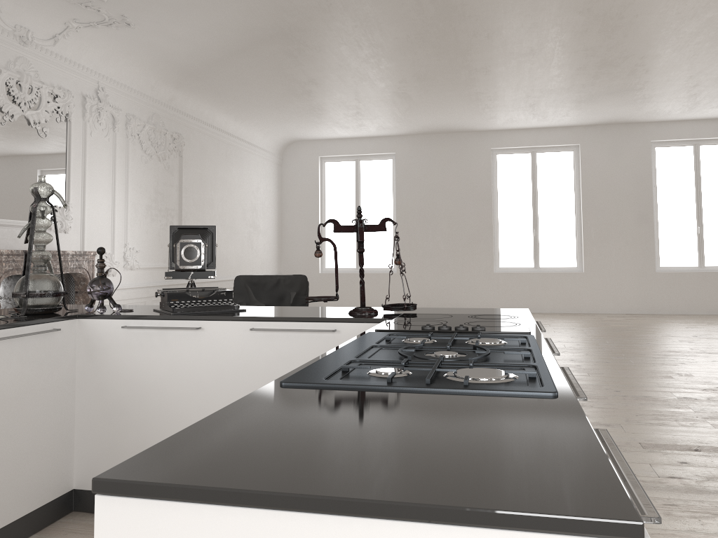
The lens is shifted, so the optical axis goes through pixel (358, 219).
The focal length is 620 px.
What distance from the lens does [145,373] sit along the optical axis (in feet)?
9.05

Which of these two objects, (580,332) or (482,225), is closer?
(580,332)

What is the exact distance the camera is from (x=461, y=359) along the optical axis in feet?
4.84

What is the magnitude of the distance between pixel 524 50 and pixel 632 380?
4.39 metres

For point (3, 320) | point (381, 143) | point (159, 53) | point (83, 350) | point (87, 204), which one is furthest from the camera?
point (381, 143)

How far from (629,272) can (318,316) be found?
442 inches

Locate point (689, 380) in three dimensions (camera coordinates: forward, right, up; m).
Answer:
(5.63, 3.00, -1.47)

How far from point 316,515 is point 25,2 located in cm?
699

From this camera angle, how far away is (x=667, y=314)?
1213 centimetres

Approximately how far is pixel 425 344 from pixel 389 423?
0.85m

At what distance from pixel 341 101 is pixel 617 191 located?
6.03 m

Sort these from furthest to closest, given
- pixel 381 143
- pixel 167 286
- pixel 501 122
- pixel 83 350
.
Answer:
1. pixel 381 143
2. pixel 501 122
3. pixel 167 286
4. pixel 83 350

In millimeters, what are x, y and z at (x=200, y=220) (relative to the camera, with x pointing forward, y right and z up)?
(10262, -2630, -14)

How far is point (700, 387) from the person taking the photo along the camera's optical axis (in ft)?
17.5

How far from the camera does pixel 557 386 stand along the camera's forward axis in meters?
1.17

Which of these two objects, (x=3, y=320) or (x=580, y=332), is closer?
(x=3, y=320)

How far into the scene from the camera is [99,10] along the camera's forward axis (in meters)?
6.64

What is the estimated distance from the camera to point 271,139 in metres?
13.2

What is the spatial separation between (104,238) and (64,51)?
2.27m

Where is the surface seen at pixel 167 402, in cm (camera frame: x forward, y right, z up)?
(272, -84, -81)

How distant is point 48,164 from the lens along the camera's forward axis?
6.83 metres

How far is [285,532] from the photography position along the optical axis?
2.13 ft

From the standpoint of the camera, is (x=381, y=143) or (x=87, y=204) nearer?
(x=87, y=204)
